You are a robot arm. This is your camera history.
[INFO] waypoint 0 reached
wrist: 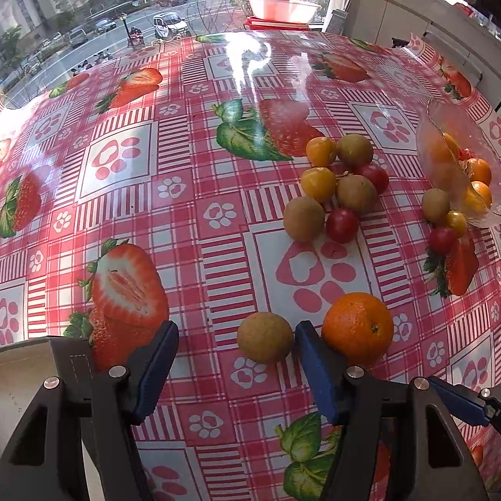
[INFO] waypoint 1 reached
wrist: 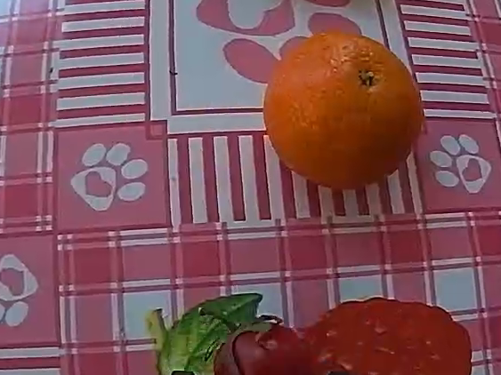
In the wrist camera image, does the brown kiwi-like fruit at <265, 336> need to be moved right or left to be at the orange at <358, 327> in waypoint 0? Right.
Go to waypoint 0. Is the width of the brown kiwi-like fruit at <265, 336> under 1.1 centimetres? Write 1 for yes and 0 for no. 0
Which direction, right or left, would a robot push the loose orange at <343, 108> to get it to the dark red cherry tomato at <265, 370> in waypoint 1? Left.
